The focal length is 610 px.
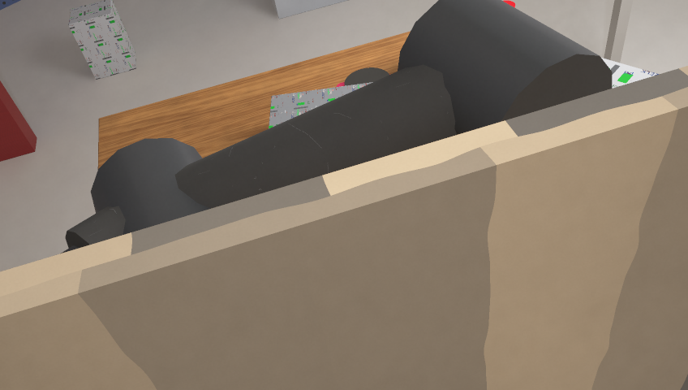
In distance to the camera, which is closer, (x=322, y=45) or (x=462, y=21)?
(x=462, y=21)

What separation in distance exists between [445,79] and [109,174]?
0.922ft

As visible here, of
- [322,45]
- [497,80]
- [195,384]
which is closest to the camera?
[195,384]

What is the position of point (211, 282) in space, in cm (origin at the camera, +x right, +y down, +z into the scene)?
(-4.5, 2.9, 20.7)

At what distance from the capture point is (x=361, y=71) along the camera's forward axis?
1.175m

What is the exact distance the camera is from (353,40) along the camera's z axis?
9.448 feet

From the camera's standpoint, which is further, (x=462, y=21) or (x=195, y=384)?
(x=462, y=21)

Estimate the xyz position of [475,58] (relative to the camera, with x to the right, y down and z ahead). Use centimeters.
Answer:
(8.6, -9.0, 40.5)

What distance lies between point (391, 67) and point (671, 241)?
37.17 inches

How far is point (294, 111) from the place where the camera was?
1014 mm

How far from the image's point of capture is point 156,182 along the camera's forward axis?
18.76 inches

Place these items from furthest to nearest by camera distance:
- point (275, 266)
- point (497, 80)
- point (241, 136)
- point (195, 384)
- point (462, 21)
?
point (241, 136) → point (462, 21) → point (497, 80) → point (195, 384) → point (275, 266)

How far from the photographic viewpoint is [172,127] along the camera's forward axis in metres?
1.139

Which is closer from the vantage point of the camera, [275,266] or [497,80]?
[275,266]

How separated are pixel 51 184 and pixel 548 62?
2.432 metres

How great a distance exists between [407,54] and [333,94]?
0.588 metres

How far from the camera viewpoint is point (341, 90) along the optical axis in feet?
3.404

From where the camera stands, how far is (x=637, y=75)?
61.1cm

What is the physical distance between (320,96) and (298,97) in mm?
38

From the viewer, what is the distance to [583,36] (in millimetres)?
2638

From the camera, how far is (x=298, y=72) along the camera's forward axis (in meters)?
1.210

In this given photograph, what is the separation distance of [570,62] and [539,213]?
186mm

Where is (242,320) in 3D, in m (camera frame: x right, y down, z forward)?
(-0.037, 0.046, 0.225)
